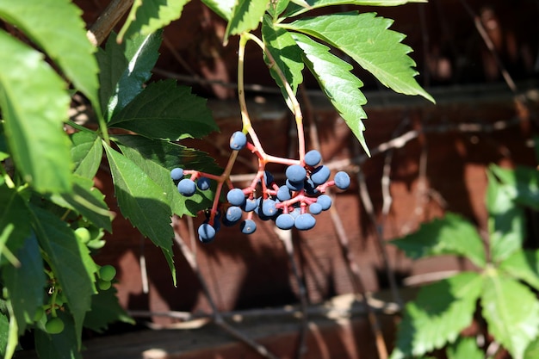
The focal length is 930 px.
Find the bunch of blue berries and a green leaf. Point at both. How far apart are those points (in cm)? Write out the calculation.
Bunch of blue berries: at (270, 194), depth ≈ 40.5 cm
Green leaf: at (368, 46), depth ≈ 39.2 cm
Offset in the image plane ≈ 7.6 cm
Depth offset = 40.5 - 39.2 = 1.3 cm
Straight-line distance = √(offset in the image plane² + depth offset²) = √(7.6² + 1.3²) = 7.7 cm
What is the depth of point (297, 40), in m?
0.40
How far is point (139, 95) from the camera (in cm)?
42.3
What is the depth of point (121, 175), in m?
0.39
